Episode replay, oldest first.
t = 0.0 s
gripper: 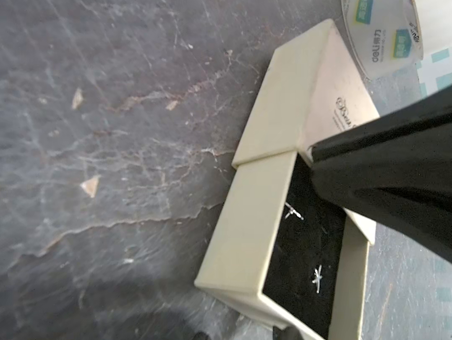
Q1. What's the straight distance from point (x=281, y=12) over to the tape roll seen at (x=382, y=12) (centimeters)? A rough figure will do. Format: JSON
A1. {"estimate_cm": 13}

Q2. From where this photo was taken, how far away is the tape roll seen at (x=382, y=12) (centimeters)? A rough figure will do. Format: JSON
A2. {"estimate_cm": 26}

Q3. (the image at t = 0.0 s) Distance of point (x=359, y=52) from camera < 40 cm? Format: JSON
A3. {"estimate": true}

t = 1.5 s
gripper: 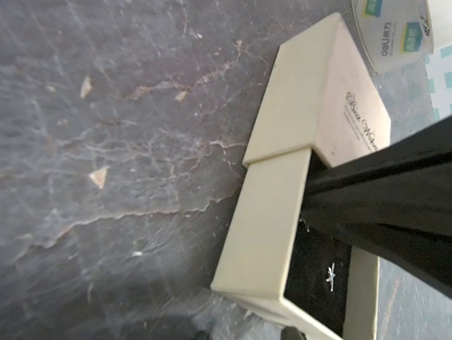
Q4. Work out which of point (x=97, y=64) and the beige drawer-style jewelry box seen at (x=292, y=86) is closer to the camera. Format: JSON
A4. {"estimate": "point (x=97, y=64)"}

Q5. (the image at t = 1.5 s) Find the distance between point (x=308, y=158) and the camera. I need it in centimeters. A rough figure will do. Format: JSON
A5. {"estimate_cm": 10}

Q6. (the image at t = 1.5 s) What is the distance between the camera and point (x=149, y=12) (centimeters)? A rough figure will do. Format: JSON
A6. {"estimate_cm": 11}

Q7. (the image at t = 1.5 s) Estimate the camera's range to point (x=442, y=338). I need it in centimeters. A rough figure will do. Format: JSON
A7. {"estimate_cm": 33}

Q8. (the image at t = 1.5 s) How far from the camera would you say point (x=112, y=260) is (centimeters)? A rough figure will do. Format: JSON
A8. {"estimate_cm": 8}

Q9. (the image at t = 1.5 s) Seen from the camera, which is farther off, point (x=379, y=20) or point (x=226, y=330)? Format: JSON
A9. {"estimate": "point (x=379, y=20)"}

